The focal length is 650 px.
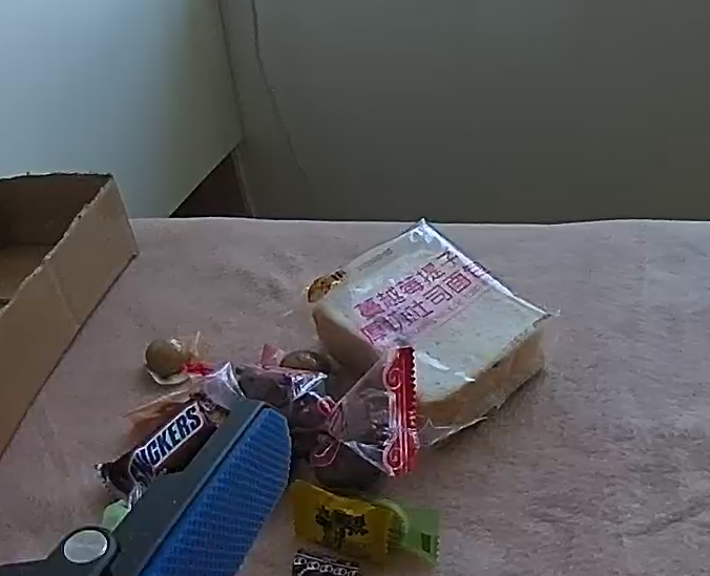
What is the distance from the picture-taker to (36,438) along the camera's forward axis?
1.137ft

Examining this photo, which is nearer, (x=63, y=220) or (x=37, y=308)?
(x=37, y=308)

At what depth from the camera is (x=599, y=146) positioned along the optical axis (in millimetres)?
771

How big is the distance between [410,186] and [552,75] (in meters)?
0.252

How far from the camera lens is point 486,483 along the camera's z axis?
27.4 centimetres

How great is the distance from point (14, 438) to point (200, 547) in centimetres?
32.9

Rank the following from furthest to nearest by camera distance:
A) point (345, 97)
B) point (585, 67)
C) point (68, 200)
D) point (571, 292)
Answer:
point (345, 97)
point (585, 67)
point (68, 200)
point (571, 292)

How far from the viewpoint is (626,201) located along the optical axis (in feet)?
2.636

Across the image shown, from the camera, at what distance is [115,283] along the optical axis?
461 mm

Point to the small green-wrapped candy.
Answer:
(115, 515)

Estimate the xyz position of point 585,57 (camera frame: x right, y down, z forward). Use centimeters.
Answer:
(27.1, -28.2, 71.1)

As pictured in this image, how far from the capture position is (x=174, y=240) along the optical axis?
489 mm

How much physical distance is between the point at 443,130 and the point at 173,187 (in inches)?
14.31

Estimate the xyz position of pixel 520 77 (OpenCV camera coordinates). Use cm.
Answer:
(19.8, -26.2, 75.3)

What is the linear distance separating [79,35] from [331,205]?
453 millimetres

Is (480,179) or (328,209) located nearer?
(480,179)

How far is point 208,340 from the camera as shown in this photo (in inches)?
15.37

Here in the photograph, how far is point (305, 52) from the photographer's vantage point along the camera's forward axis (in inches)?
32.60
